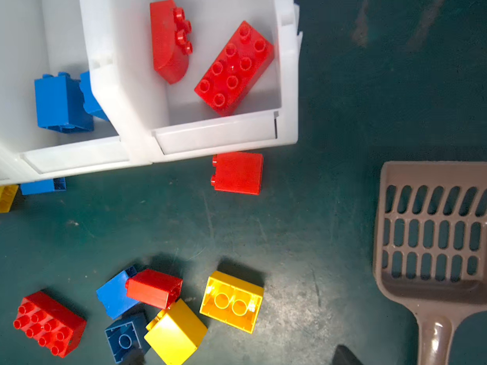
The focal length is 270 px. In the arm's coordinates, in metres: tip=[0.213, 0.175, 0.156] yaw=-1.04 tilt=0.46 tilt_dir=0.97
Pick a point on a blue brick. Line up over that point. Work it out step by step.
Blue brick: at (59, 99)
Where the gripper would land: (263, 264)
Error right in the picture ~ -0.169 m
Error up in the picture ~ 0.136 m
Picture right, in the arm's axes = (cos(yaw), sin(yaw)) = (cos(-1.04), sin(-1.04)) = (0.506, -0.862)
Picture up, in the arm's axes = (-sin(yaw), cos(yaw)) = (0.862, 0.506)
Move = error right * picture right + error up * picture up = -0.169 * (0.506, -0.862) + 0.136 * (0.862, 0.506) = (0.032, 0.214) m
Goal = tip + move = (0.213, 0.175) + (0.032, 0.214) = (0.245, 0.389) m
Length of the move = sqrt(0.032**2 + 0.214**2) = 0.216 m
Already lined up (within 0.02 m)? 0.216 >= 0.02, so no
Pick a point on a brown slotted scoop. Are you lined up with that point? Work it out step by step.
Brown slotted scoop: at (448, 210)
Where the gripper would land: (263, 264)
Error right in the picture ~ 0.146 m
Error up in the picture ~ 0.045 m
Picture right, in the arm's axes = (cos(yaw), sin(yaw)) = (cos(-1.04), sin(-1.04)) = (0.506, -0.862)
Picture up, in the arm's axes = (-sin(yaw), cos(yaw)) = (0.862, 0.506)
Move = error right * picture right + error up * picture up = 0.146 * (0.506, -0.862) + 0.045 * (0.862, 0.506) = (0.113, -0.103) m
Goal = tip + move = (0.213, 0.175) + (0.113, -0.103) = (0.326, 0.072) m
Length of the move = sqrt(0.113**2 + (-0.103)**2) = 0.153 m
Lined up (within 0.02 m)? 0.153 >= 0.02, so no
